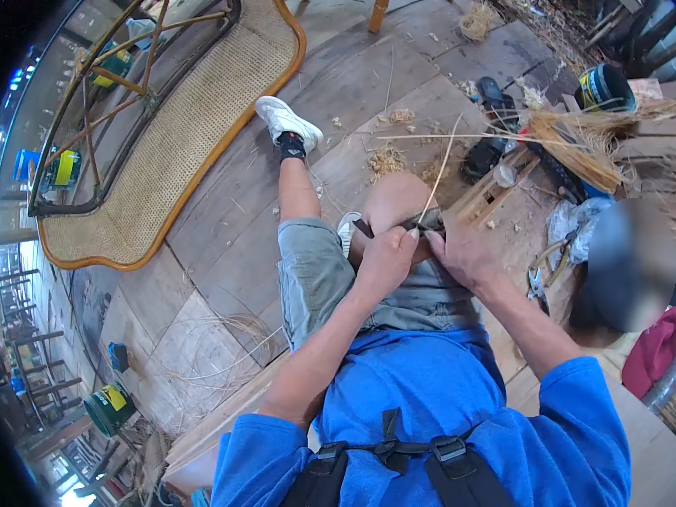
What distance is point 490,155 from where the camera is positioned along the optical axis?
67.5cm

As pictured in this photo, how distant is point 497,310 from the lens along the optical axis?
28.8 cm

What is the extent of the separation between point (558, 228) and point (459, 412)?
0.476 m

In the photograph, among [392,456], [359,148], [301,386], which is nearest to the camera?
[392,456]

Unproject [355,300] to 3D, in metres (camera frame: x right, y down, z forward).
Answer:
(0.022, 0.059, 0.320)

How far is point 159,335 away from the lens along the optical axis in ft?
3.033

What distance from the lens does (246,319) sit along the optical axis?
849 millimetres

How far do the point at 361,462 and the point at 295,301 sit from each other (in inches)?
12.88

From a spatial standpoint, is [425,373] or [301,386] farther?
[301,386]

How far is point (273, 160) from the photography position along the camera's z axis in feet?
2.695

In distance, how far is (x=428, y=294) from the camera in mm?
361

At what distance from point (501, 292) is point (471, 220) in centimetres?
29.0

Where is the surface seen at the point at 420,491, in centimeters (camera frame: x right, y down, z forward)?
(5.9, 19.3, 13.4)

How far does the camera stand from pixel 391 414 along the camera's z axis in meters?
0.236

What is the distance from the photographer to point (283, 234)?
53.9cm

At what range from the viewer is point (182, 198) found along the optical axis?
2.753 ft

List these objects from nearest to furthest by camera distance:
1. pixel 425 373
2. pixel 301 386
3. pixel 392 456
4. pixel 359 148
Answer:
pixel 392 456
pixel 425 373
pixel 301 386
pixel 359 148

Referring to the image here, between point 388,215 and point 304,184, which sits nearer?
point 388,215

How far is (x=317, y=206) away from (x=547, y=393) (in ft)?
2.001

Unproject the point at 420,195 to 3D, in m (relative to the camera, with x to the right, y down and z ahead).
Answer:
(0.123, -0.089, 0.373)

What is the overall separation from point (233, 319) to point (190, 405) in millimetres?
606

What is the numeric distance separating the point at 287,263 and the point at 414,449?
15.98 inches
